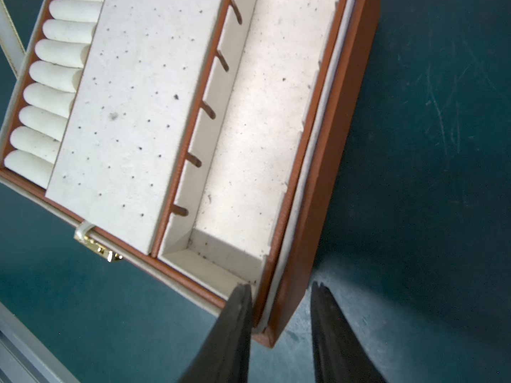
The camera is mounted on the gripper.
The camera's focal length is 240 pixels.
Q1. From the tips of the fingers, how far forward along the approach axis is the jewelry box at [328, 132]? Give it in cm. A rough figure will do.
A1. Roughly 3 cm

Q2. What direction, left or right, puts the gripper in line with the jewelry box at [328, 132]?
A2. Right

